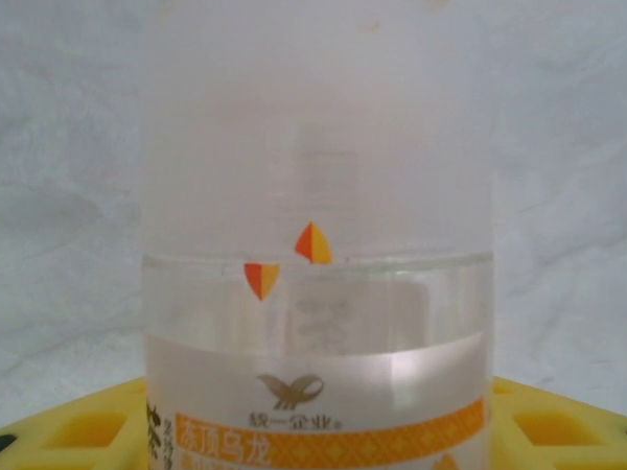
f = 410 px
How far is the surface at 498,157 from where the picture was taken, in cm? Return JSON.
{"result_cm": 30.0}
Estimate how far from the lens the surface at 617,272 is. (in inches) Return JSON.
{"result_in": 12.4}
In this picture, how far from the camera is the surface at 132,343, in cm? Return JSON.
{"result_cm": 20.5}
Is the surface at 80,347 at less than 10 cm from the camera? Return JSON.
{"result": false}
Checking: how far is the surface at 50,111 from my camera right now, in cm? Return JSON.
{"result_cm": 21.4}
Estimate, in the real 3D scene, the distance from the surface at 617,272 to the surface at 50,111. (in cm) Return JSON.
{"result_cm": 39.8}
